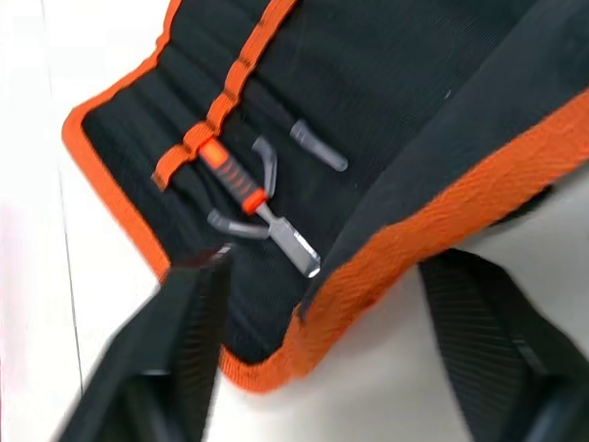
<question>How far into the scene is the orange strap at pixel <237, 70>, counting from the camera in centimeters? Roughly is fine.</question>
<answer>16</answer>
<question>depth from camera for the surface at <385, 408>
I need it in centimeters. Roughly is fine.</question>
<answer>10</answer>
<question>Measured from the camera, is the surface at <397, 242> farther than the surface at <113, 309>? True or false?</question>
<answer>False</answer>
<question>Which is nearer to the camera, would you say: the surface at <81, 120> or the surface at <293, 38>?</question>
<answer>surface at <293, 38></answer>
<question>At what distance from the camera does the surface at <301, 2> appear in centimeters? Roughly is fine.</question>
<answer>15</answer>
<question>Along the viewing direction, how far away is the surface at <386, 147> in centimeters? Roughly is fine.</question>
<answer>12</answer>
<question>Distance, the surface at <386, 147> to the orange strap at pixel <237, 70> in centimeters? Roughly is fine.</question>
<answer>8</answer>
<question>Could you tell me how far apart the surface at <81, 120> and the surface at <293, 38> really are in centimeters? Roughly is fine.</question>
<answer>12</answer>
